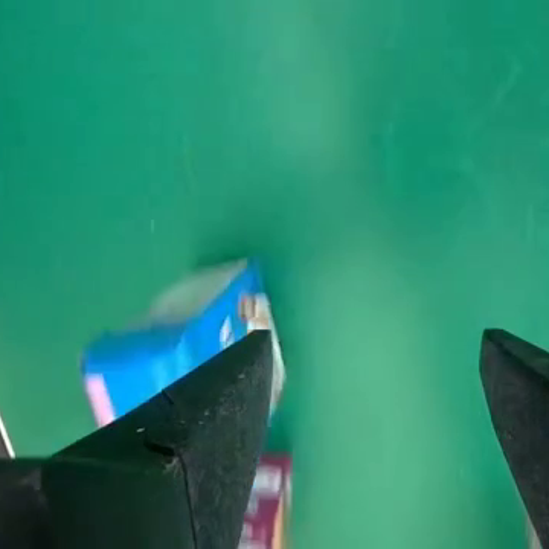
finger alignment to the pink Raisin Bran box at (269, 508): left: 4.9 centimetres / down: 15.6 centimetres
forward distance from the fingertips along the tool axis to the pink Raisin Bran box: 10.6 centimetres
